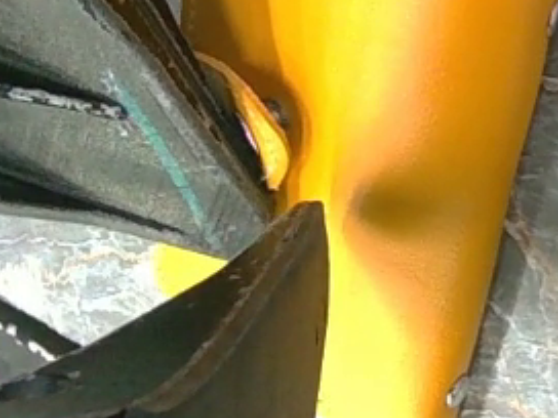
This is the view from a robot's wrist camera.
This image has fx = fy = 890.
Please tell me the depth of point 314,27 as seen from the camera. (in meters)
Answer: 0.151
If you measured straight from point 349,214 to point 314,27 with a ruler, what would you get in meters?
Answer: 0.033
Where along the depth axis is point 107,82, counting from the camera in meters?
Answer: 0.153
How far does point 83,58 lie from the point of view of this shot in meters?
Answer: 0.151
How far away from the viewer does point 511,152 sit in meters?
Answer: 0.145
